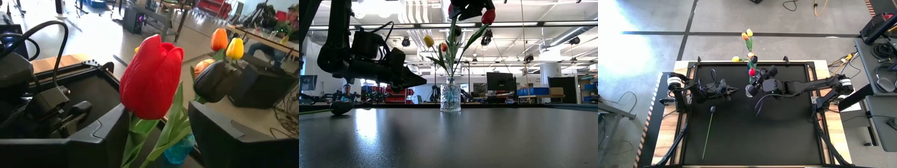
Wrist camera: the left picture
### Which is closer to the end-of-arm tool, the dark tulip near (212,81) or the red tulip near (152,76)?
The red tulip.

